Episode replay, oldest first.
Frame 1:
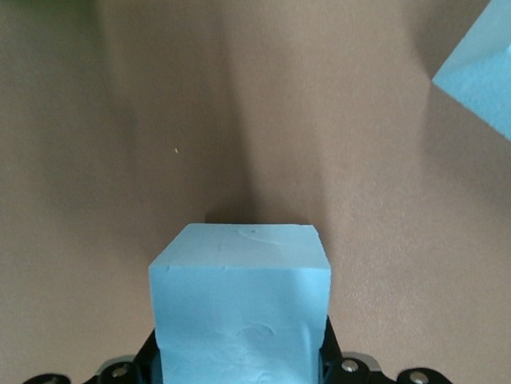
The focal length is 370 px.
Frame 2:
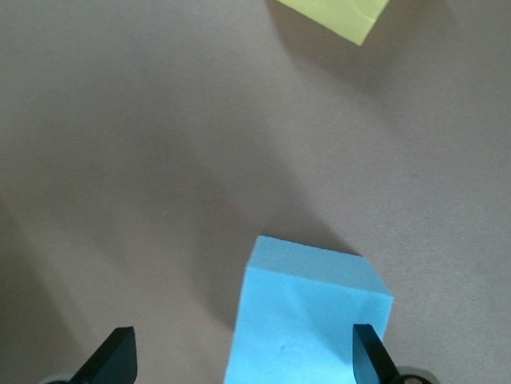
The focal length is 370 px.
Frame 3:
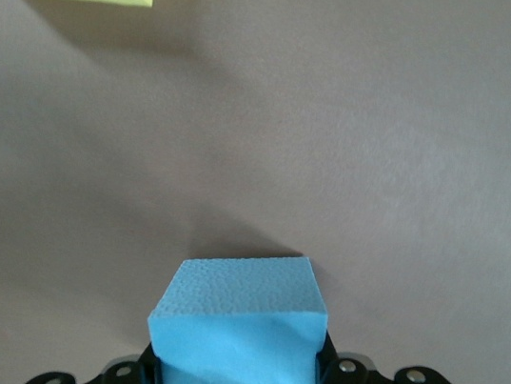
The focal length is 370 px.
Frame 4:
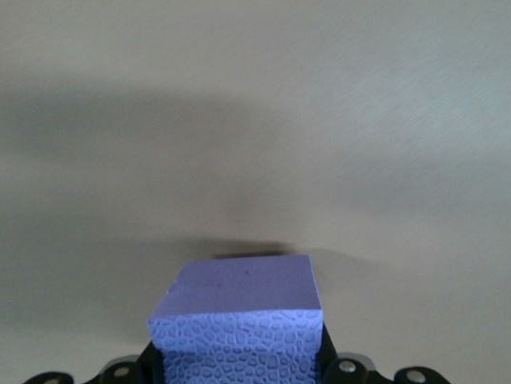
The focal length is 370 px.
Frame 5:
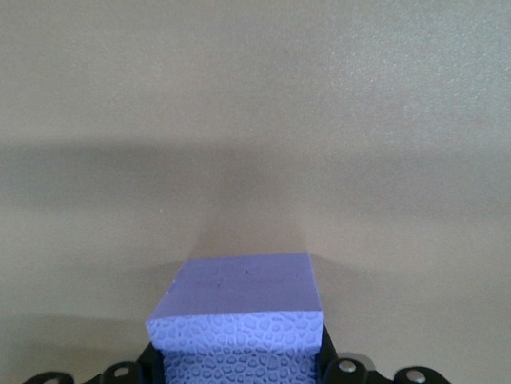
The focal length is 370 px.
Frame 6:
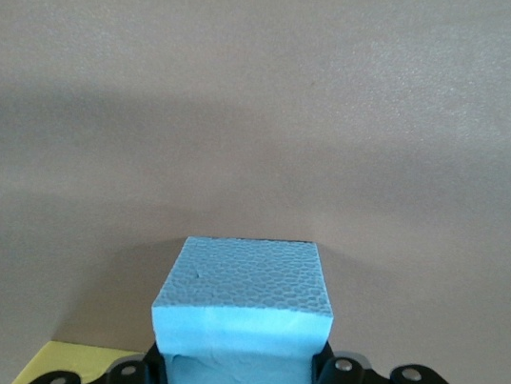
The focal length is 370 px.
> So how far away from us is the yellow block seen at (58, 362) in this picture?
17.7 cm
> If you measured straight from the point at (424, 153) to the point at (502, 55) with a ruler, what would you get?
5.1 cm
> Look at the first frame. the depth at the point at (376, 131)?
17.1 cm
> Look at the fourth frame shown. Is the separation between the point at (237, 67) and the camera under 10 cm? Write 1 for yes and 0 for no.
0
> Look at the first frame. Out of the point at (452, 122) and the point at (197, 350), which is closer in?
The point at (197, 350)
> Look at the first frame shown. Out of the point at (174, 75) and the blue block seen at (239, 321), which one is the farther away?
The point at (174, 75)
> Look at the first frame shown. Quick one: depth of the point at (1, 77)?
17.8 cm
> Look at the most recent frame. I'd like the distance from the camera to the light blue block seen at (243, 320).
11.7 cm
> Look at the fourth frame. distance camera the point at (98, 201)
19.5 cm
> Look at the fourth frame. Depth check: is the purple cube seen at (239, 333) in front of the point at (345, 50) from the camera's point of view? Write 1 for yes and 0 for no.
1
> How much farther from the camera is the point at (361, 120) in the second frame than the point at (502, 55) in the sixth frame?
4.3 cm
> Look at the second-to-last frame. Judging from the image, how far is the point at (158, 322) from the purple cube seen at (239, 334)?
2.8 cm
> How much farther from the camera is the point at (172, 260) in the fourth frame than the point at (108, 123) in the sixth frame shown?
3.9 cm
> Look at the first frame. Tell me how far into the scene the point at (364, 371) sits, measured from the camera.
10.9 cm
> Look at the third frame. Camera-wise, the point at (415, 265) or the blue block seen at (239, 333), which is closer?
The blue block seen at (239, 333)
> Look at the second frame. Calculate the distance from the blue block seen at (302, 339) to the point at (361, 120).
11.5 cm
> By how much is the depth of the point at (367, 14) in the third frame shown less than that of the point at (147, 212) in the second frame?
4.8 cm
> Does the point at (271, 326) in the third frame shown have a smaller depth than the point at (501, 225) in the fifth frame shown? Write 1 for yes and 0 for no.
1
